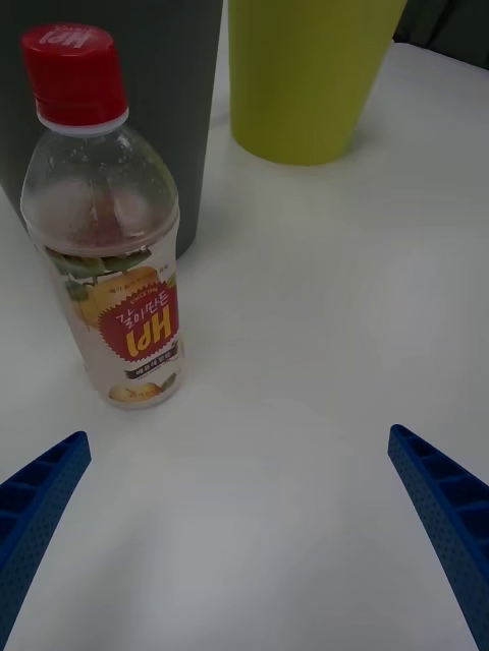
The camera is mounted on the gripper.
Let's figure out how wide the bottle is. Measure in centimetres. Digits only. 6.6
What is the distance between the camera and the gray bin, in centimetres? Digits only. 22.2
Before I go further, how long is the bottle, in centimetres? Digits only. 20.5
